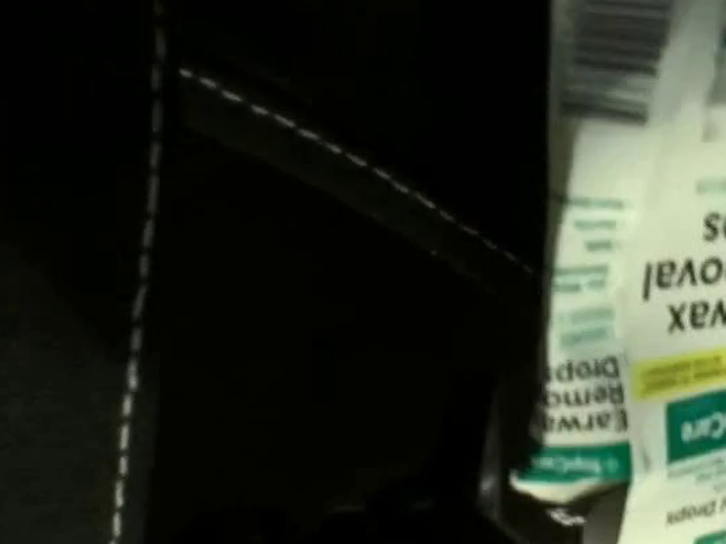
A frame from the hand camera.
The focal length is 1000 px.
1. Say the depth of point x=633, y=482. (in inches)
~6.5 in
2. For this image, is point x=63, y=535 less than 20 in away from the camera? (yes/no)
yes
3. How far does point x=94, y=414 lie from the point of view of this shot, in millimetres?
~154 mm
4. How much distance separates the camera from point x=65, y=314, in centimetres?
~14.8 cm
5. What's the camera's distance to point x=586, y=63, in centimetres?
~14.4 cm
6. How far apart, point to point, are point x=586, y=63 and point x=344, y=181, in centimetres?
~4.9 cm
